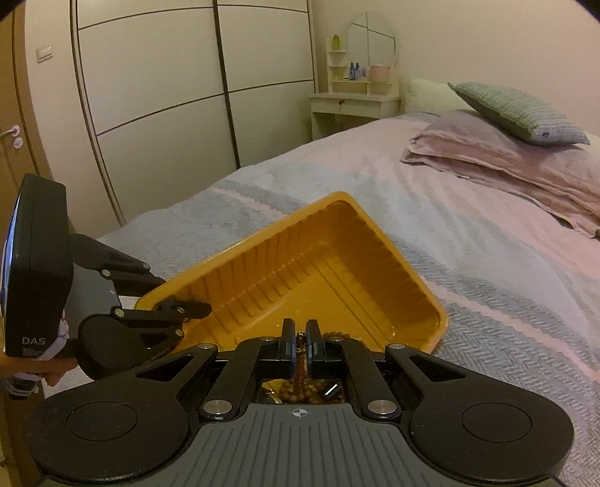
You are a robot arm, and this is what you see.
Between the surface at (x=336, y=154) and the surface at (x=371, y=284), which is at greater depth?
The surface at (x=336, y=154)
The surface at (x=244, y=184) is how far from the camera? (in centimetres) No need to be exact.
69 centimetres
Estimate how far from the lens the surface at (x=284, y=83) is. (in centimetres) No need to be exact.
175 centimetres
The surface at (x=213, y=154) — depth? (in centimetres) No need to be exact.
161 centimetres
